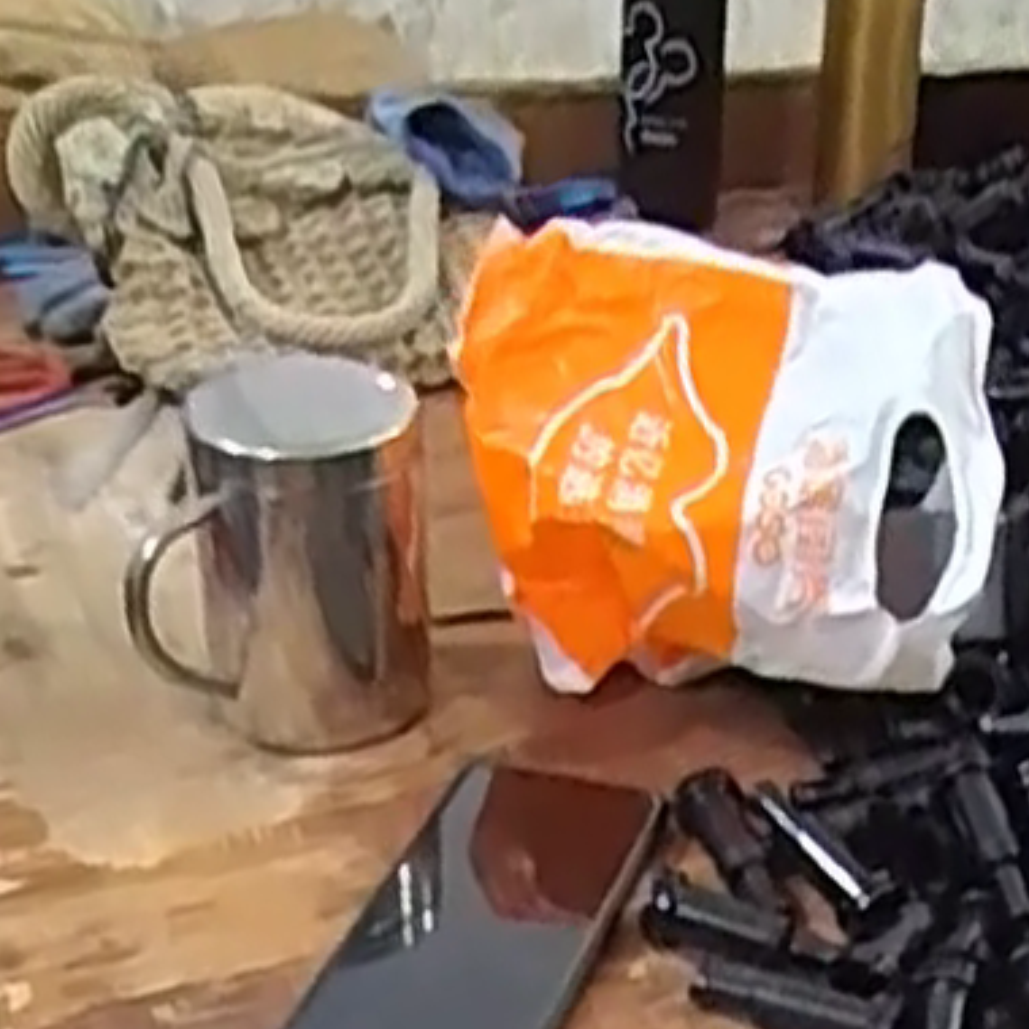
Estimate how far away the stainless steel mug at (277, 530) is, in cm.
67.7
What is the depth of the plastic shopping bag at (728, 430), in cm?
68.6
